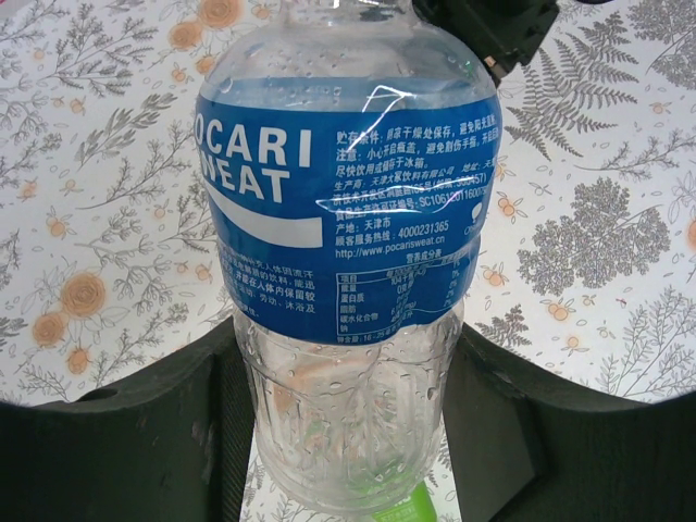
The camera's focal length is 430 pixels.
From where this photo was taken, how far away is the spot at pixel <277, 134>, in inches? 2.6in
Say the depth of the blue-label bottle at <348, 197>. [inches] 2.7in
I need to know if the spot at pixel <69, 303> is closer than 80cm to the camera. Yes
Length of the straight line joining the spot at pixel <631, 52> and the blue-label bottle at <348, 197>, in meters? 0.443m
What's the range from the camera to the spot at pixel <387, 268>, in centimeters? 7.6cm
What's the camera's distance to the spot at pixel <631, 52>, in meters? 0.381m
